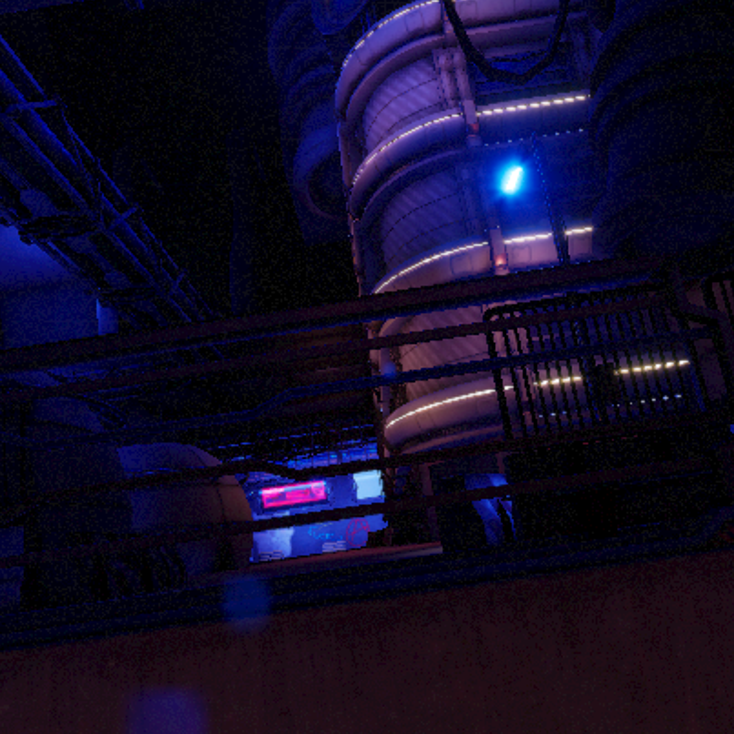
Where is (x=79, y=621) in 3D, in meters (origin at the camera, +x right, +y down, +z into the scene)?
(-1.17, 1.04, 2.26)

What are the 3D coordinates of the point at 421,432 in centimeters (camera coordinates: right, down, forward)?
(176, 221, 1884)

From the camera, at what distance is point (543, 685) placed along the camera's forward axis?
6.49 feet

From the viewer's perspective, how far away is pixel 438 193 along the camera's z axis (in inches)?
818

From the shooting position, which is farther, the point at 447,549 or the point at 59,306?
the point at 59,306

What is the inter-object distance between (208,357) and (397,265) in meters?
14.5

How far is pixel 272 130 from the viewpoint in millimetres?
57130

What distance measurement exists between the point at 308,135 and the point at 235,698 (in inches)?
1329

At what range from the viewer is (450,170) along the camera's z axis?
20.8m

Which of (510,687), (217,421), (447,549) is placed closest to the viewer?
(510,687)

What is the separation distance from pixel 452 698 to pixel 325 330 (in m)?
36.9

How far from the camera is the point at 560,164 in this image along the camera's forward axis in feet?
68.4

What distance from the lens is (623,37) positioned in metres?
10.0

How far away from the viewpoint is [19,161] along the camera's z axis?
622 inches

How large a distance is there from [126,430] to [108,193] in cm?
5679

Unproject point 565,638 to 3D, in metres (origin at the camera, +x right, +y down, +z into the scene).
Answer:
(0.71, 0.98, 2.02)

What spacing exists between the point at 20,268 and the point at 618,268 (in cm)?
5006

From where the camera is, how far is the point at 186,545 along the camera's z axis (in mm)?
19615

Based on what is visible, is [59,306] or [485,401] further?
[59,306]

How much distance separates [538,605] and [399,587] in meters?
0.53

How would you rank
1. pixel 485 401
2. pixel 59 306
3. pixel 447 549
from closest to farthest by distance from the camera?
pixel 447 549 < pixel 485 401 < pixel 59 306

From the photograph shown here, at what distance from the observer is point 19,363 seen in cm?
256

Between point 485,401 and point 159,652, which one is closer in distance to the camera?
point 159,652
